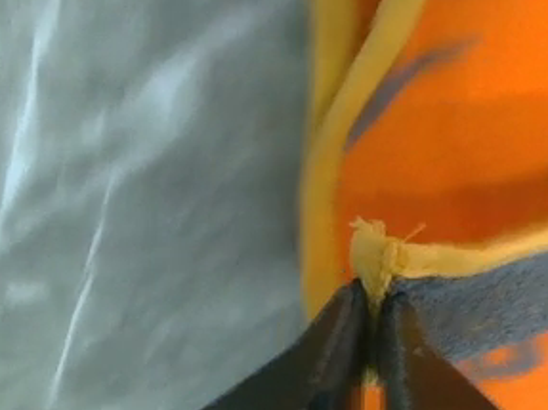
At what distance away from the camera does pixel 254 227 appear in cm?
18.9

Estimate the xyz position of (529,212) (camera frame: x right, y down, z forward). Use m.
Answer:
(0.073, 0.002, 0.206)

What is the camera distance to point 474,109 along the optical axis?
19.1cm

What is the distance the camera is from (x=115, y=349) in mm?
191

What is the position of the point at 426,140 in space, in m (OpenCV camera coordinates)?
(0.040, -0.017, 0.191)

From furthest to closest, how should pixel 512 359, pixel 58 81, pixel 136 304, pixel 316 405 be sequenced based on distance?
1. pixel 512 359
2. pixel 136 304
3. pixel 58 81
4. pixel 316 405

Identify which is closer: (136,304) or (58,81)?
(58,81)

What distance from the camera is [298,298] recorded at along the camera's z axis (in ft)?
0.66

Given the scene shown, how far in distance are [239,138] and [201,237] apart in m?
0.03

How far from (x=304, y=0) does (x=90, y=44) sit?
47mm

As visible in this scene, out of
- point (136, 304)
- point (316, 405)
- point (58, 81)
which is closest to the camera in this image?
point (316, 405)

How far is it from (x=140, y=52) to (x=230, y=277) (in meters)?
0.06

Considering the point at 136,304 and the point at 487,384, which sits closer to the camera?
the point at 136,304

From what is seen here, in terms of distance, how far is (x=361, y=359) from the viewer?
0.10m

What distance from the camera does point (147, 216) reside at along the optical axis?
0.18m

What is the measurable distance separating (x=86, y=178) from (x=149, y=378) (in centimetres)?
5.5

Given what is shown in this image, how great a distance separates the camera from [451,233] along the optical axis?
0.20 metres

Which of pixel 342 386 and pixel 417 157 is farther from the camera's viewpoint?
pixel 417 157

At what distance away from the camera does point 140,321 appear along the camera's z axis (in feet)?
0.62

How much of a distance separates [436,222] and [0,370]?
11.3 centimetres

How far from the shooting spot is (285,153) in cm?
18.4

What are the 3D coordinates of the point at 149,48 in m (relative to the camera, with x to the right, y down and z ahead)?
(-0.026, -0.034, 0.168)

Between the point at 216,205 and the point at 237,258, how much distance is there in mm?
15
